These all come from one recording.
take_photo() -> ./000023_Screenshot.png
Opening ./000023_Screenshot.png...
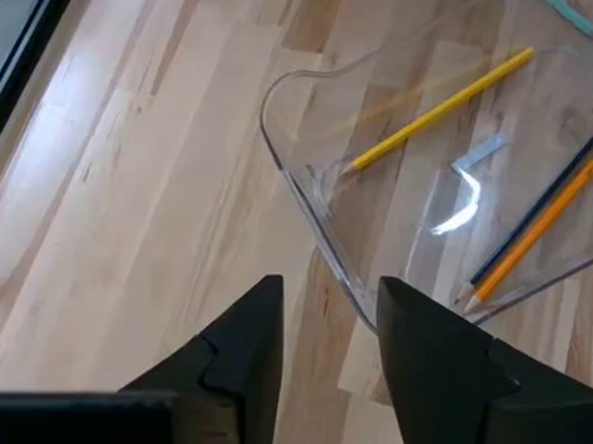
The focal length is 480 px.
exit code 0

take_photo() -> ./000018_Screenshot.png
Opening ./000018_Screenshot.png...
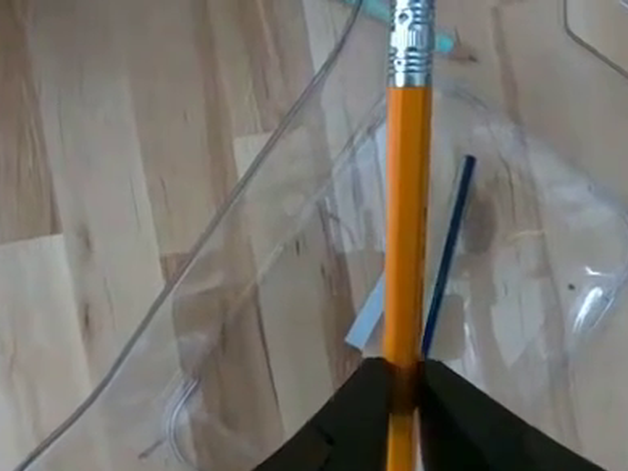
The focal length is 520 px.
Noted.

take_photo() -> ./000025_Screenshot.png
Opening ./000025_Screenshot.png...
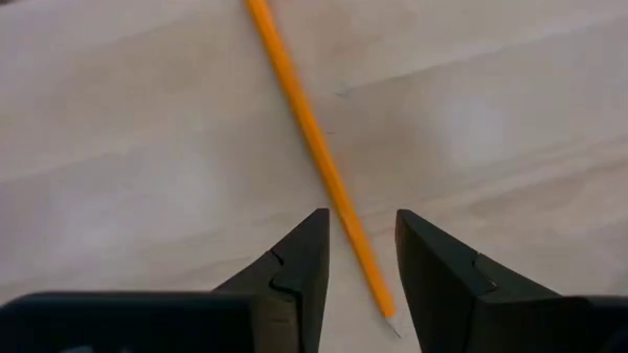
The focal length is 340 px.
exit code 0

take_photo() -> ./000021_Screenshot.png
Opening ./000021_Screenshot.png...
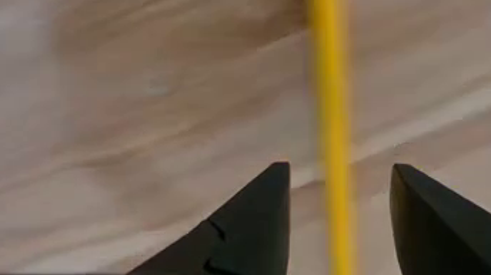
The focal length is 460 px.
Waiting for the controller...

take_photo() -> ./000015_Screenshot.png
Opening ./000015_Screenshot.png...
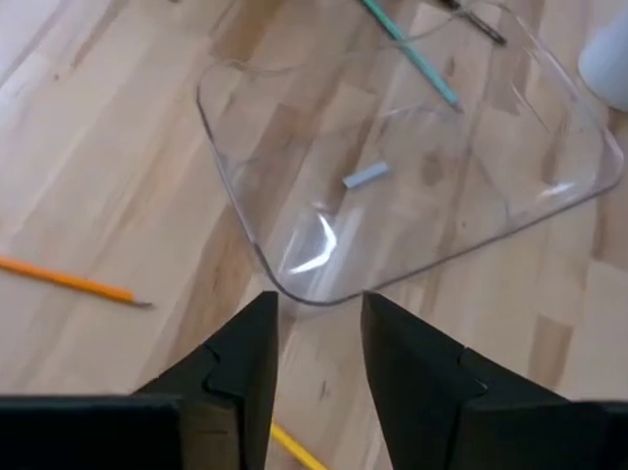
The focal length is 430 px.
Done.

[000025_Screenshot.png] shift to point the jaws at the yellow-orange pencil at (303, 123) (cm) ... 2.5 to the left, 2.3 up
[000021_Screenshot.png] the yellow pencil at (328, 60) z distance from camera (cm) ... 12.5
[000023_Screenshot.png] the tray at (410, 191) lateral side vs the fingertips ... right
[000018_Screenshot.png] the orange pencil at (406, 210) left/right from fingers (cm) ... 0.3 to the left
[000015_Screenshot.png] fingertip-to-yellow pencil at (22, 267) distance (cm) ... 29.2
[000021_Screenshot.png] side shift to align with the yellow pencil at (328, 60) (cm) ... 0.4 to the left
